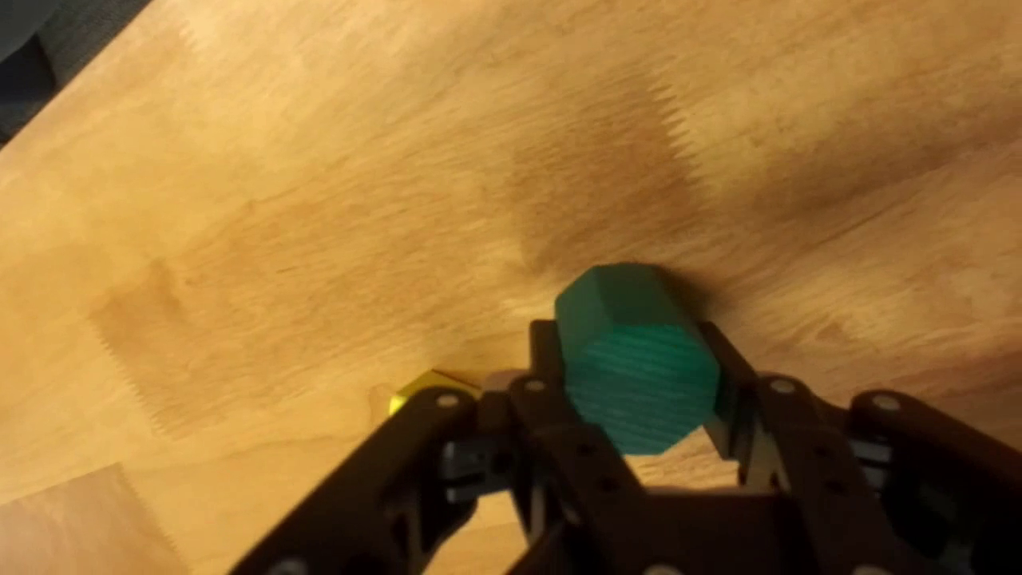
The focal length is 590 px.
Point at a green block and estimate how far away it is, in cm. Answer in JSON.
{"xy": [640, 364], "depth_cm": 14.0}
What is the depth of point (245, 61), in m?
0.195
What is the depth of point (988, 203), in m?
0.139
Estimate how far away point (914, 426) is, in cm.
11.0
